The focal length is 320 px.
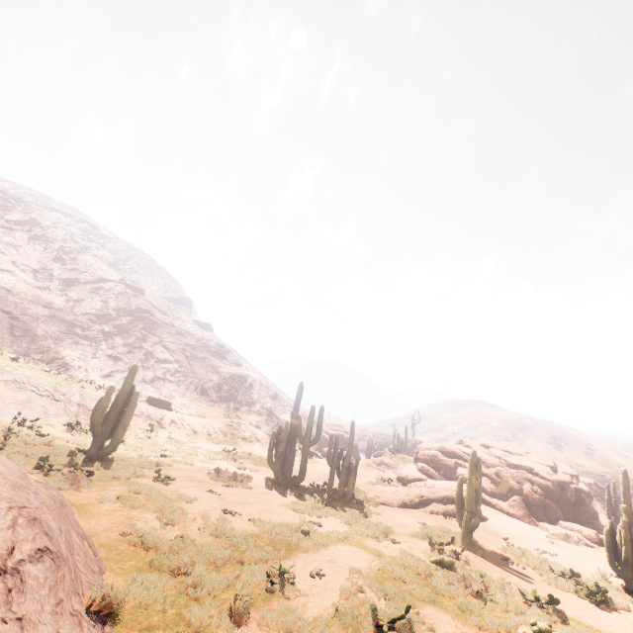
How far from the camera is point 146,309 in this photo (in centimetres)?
5350

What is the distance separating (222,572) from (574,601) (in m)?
9.96

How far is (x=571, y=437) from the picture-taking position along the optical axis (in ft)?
230

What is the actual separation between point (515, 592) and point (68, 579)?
419 inches

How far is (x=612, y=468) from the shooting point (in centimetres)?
5859

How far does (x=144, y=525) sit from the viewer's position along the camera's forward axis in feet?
24.4

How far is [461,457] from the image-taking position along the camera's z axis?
24.9 meters

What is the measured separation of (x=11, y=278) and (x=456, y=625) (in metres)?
63.1

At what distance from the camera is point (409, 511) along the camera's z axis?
16.5 metres

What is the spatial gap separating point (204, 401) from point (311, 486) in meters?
30.2

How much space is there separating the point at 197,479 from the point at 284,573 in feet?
30.0

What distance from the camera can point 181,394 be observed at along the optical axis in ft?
137

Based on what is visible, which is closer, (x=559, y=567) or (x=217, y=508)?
(x=217, y=508)

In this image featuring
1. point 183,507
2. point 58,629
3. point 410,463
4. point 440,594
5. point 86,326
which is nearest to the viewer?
point 58,629

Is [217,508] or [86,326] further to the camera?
[86,326]

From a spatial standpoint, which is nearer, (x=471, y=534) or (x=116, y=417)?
(x=471, y=534)

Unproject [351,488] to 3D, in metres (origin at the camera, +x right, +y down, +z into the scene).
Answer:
(1.73, 8.46, 15.61)

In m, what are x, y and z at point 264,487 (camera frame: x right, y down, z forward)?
(-2.60, 8.55, 15.86)

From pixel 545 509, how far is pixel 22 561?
26.1m

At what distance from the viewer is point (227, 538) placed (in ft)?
26.7

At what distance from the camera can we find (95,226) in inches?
2982

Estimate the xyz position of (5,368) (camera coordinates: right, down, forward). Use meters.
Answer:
(-17.35, 2.90, 17.66)

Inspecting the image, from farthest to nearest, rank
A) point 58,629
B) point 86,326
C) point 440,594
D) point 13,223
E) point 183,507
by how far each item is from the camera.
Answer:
1. point 13,223
2. point 86,326
3. point 183,507
4. point 440,594
5. point 58,629
